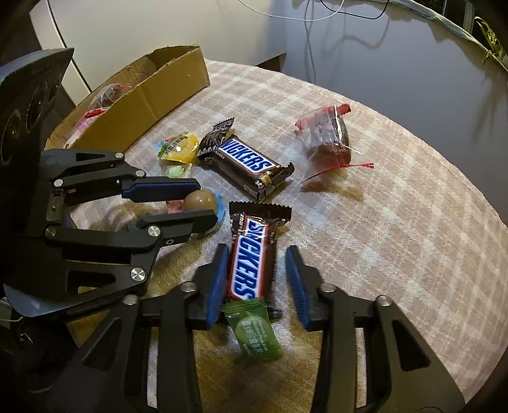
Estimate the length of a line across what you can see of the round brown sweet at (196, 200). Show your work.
True span ≈ 2.4 cm
Opposite edges: (184, 199), (217, 202)
Span in the image = √((217 - 184)² + (202 - 199)²) = 33 px
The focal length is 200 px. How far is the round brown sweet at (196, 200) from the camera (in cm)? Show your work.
Depth = focal length × true span / span in the image = 200 × 2.4 / 33 = 14.5 cm
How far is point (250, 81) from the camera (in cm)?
23.3
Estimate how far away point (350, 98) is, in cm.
55.1
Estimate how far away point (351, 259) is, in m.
0.118
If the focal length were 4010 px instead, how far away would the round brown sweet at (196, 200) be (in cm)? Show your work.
Depth = focal length × true span / span in the image = 4010 × 2.4 / 33 = 291.6 cm
